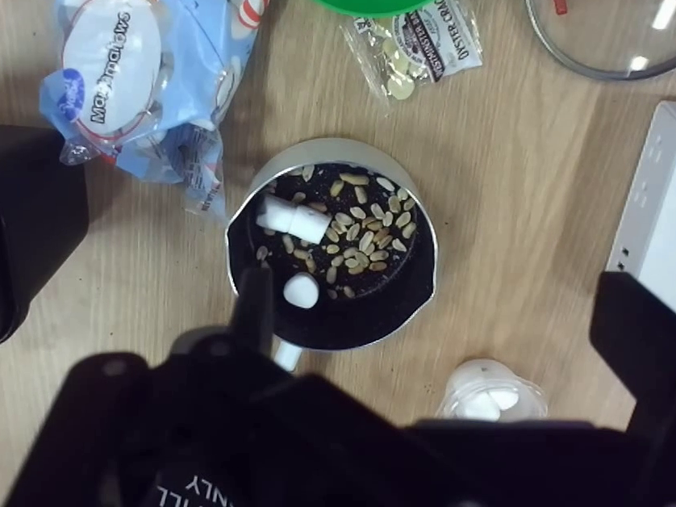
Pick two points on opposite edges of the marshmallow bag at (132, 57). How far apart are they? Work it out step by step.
Real size ≈ 12.3 cm
Endpoints: (62, 42), (238, 82)
Apparent size = √((238 − 62)² + (82 − 42)²) = 180 px
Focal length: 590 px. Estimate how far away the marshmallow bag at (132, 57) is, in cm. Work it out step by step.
Depth = focal length × real size / apparent size = 590 × 12.3 / 180 = 40.3 cm
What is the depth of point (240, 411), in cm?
10.0
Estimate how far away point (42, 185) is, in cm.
42.7
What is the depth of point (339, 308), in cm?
54.1
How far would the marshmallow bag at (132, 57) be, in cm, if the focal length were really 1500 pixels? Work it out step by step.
Depth = focal length × real size / apparent size = 1500 × 12.3 / 180 = 102.5 cm
